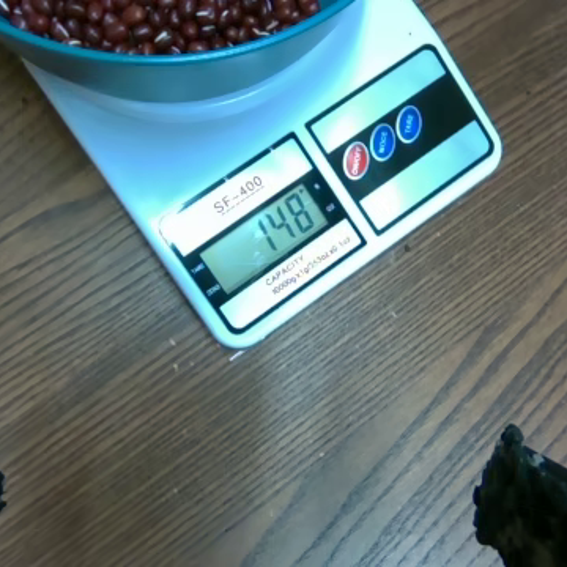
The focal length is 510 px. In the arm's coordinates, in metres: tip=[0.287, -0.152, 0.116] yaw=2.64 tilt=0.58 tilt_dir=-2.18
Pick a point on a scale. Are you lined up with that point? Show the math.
Scale: pixel (281, 237)
Going straight down, the gripper lands at: (228, 397)
Error right in the picture ~ 0.021 m
Error up in the picture ~ 0.066 m
Picture right, in the arm's axes = (cos(yaw), sin(yaw)) = (cos(2.64), sin(2.64)) = (-0.877, 0.481)
Picture up, in the arm's axes = (-sin(yaw), cos(yaw)) = (-0.481, -0.877)
Move = error right * picture right + error up * picture up = 0.021 * (-0.877, 0.481) + 0.066 * (-0.481, -0.877) = (-0.050, -0.048) m
Target = tip + move = (0.287, -0.152) + (-0.050, -0.048) = (0.237, -0.200) m
Length of the move = sqrt((-0.050)**2 + (-0.048)**2) = 0.069 m
Lined up (within 0.02 m)? 0.069 >= 0.02, so no
